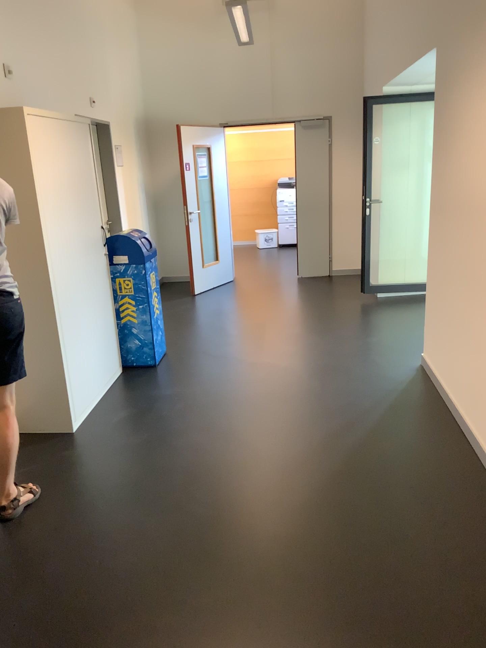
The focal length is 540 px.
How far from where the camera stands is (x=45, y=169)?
3.05 m

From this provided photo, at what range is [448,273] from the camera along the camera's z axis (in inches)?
133

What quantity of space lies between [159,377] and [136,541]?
6.25 feet

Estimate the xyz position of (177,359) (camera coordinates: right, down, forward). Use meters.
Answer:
(-0.56, 0.31, 4.48)

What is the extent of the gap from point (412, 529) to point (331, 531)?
13.6 inches

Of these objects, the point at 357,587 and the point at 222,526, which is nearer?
the point at 357,587

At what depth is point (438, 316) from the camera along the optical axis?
3518mm

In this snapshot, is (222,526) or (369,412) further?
(369,412)

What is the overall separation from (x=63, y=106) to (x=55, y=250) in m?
1.91

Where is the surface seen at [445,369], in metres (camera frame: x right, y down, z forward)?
(1.29, 0.30, 3.43)

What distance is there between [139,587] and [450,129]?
2848mm

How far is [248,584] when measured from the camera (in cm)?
206

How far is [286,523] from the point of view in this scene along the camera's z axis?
2.38 m

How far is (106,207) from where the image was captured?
402 cm

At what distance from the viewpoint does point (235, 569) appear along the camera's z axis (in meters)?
2.14

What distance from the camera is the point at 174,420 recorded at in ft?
11.2

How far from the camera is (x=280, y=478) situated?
8.93 ft

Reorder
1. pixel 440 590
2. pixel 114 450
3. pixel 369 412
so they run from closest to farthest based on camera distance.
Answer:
1. pixel 440 590
2. pixel 114 450
3. pixel 369 412

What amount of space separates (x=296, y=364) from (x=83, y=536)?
7.29 feet

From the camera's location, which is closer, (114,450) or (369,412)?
(114,450)

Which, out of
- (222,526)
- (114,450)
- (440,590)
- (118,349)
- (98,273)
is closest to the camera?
(440,590)

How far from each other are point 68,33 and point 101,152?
60.0 inches

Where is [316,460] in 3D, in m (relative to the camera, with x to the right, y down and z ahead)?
(0.38, 0.74, 2.86)
